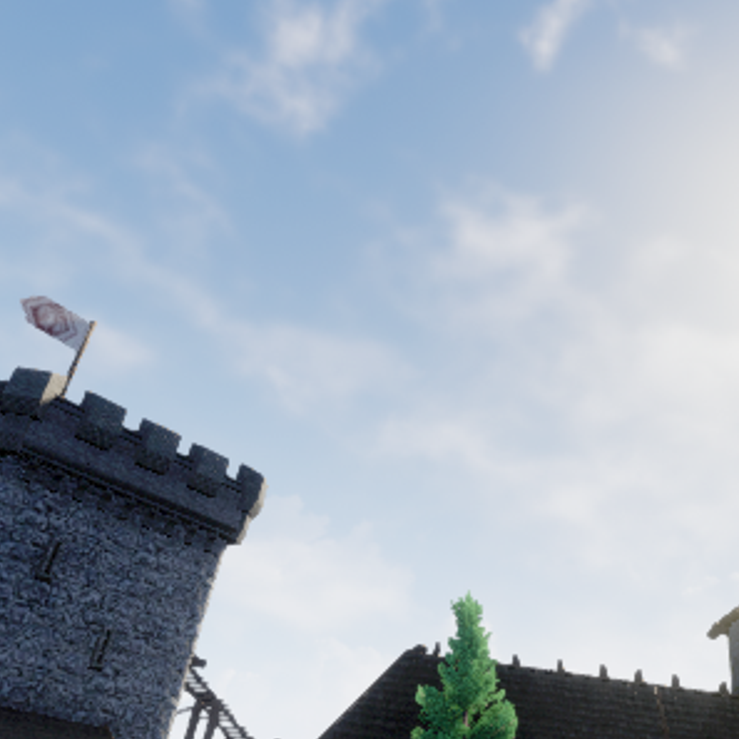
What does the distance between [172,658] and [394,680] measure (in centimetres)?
1554

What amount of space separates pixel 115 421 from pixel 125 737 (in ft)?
39.9

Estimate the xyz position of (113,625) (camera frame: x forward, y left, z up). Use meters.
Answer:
(33.25, 9.50, -10.10)

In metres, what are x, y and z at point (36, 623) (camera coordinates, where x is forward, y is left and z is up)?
(31.44, 11.57, -9.30)

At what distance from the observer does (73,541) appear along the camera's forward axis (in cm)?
3311

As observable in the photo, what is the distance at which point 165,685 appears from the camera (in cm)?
3397

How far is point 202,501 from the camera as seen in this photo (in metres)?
36.8

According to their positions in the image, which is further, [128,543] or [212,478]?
[212,478]

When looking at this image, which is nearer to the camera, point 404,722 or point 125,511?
point 404,722

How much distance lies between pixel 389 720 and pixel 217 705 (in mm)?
22098

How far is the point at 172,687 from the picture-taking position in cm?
3414

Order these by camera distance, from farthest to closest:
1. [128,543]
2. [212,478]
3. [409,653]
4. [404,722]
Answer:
[212,478] → [128,543] → [409,653] → [404,722]

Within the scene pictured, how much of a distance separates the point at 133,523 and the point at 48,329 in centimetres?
871

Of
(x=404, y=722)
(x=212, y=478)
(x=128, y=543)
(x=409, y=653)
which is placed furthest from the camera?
(x=212, y=478)

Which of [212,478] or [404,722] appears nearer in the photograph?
[404,722]

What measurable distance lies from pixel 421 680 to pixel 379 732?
207 cm

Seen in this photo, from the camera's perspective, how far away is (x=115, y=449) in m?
34.7

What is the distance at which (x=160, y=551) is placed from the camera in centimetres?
3537

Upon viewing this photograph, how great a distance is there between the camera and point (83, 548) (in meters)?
33.3

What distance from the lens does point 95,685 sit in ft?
106

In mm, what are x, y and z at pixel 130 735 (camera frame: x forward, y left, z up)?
(32551, 8721, -14157)

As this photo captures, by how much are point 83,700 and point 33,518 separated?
6.98 metres

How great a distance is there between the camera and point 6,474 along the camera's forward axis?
32204 mm
